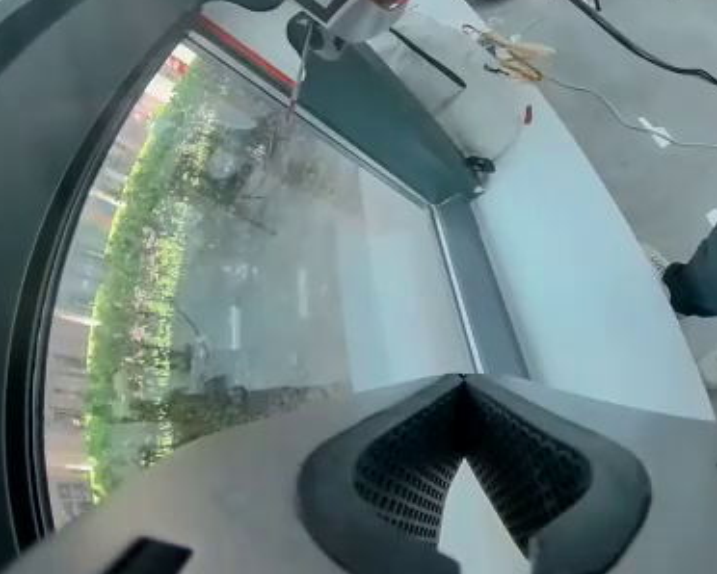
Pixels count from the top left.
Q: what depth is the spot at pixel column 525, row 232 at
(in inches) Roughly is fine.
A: Approx. 21 in.
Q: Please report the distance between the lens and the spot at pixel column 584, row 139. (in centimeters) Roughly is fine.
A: Approx. 75 cm.
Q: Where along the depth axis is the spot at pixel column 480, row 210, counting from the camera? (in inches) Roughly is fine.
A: Approx. 24 in.
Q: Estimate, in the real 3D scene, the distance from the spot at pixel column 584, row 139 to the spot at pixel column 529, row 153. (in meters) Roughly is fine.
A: Approx. 0.51 m.
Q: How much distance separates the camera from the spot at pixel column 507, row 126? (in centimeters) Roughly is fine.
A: Approx. 53 cm.
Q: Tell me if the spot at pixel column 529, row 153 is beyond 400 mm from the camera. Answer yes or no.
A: Yes.
